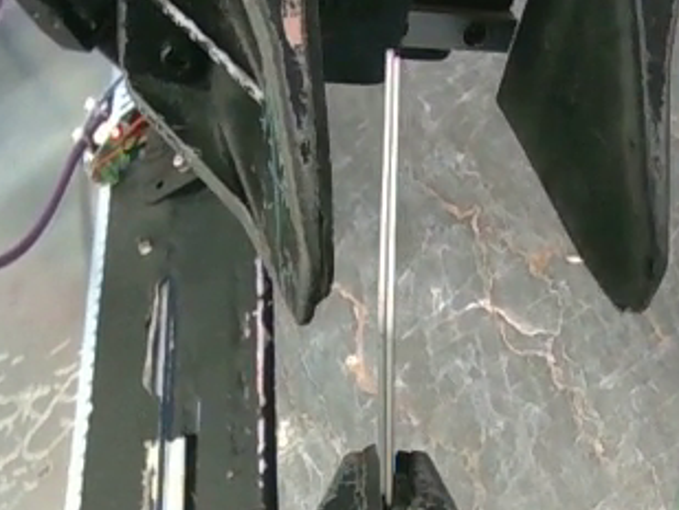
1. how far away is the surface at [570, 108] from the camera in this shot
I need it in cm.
19.1 cm
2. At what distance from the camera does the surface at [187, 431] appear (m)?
0.451 m
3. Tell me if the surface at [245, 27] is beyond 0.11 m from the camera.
Yes
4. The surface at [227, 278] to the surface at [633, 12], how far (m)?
0.343 m
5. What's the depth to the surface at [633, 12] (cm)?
17.2 cm
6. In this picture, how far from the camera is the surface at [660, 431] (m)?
0.309 m
